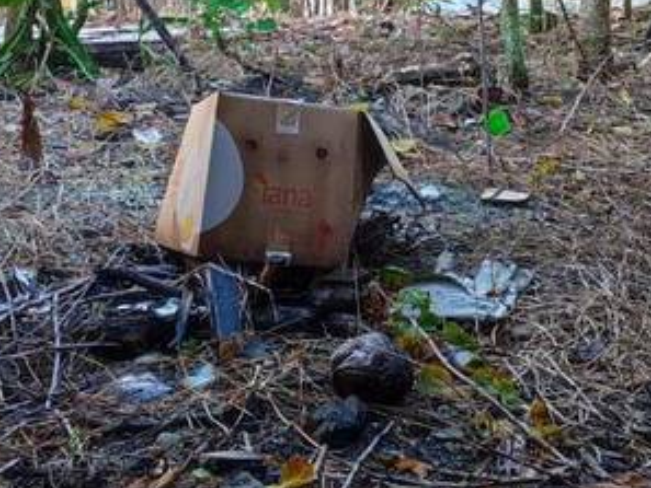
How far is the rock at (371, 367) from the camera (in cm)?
216.8
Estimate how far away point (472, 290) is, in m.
2.710
